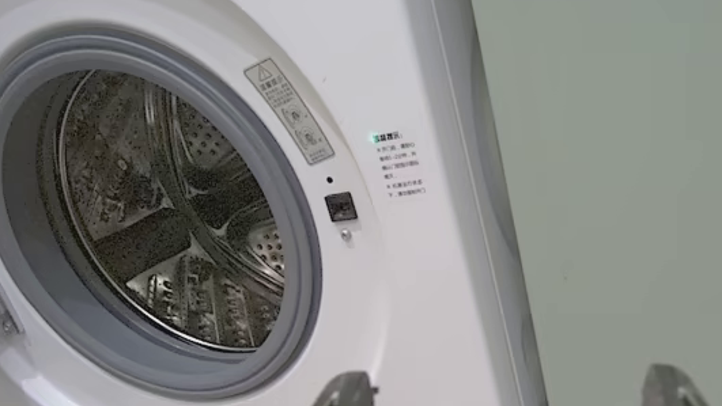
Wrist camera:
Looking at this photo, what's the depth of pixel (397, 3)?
45.7 cm.

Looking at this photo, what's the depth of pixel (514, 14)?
43.4 cm.

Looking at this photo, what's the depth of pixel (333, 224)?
55.6 cm.

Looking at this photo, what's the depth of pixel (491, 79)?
45.2 cm.

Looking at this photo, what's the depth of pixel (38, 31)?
59.8 cm.

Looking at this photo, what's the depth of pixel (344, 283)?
57.1 cm.

